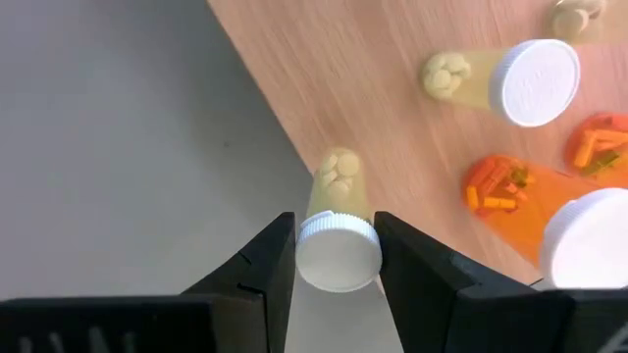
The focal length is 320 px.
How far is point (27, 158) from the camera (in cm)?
18.6
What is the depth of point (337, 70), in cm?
14.7
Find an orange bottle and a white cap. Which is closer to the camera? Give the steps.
Orange bottle: pixel (596, 147), depth ≈ 16.8 cm
White cap: pixel (535, 78), depth ≈ 9.7 cm
Compare the depths: 9.7 < 16.8
Closer: white cap
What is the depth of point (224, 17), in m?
0.135
